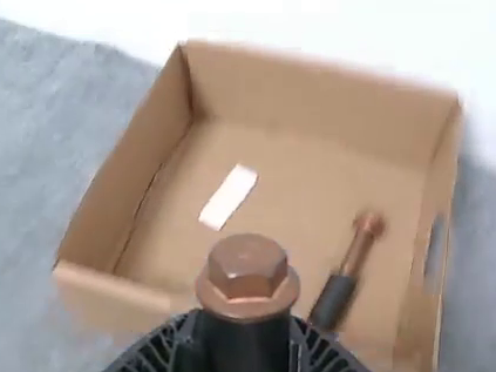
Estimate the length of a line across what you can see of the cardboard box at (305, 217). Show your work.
Real size ~ 19.9 cm
Edges: (99, 170), (446, 250)
Apparent size = sqrt((446 - 99)**2 + (250 - 170)**2) = 356 px
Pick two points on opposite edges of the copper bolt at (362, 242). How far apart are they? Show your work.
Real size ~ 4.7 cm
Edges: (352, 276), (373, 211)
Apparent size = sqrt((373 - 352)**2 + (276 - 211)**2) = 68 px
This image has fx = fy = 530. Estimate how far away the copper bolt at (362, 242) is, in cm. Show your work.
Distance = focal length * real size / apparent size = 530 * 4.7 / 68 = 36.6 cm
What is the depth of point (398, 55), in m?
0.359
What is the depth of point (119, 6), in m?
0.415
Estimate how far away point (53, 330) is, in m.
0.317
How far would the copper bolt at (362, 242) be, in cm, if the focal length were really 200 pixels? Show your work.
Distance = focal length * real size / apparent size = 200 * 4.7 / 68 = 13.8 cm
